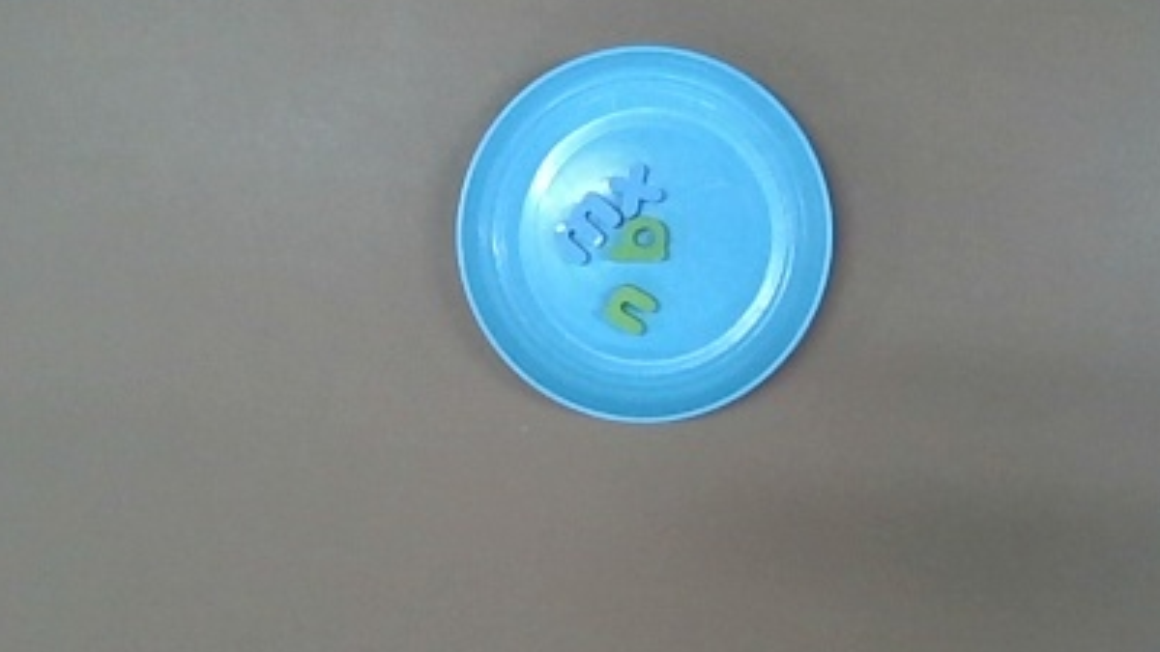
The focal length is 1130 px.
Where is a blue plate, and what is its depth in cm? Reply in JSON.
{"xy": [740, 155], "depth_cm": 60.6}
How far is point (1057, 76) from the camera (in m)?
0.601
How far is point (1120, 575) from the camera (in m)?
0.627
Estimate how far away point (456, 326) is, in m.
0.630
